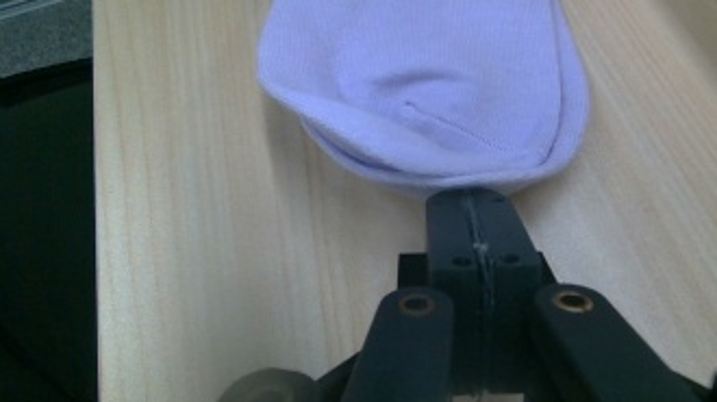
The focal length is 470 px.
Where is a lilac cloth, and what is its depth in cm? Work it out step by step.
Position in the image: (418, 61)
Edge pixels: (259, 67), (581, 67)
Size in the image = 581 - 259 = 322 px
Real size ≈ 8.4 cm
Distance = focal length * real size / size in the image = 470 * 8.4 / 322 = 12.3 cm
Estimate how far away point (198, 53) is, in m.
0.15
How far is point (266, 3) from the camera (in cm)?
15.5
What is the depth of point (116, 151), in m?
0.13
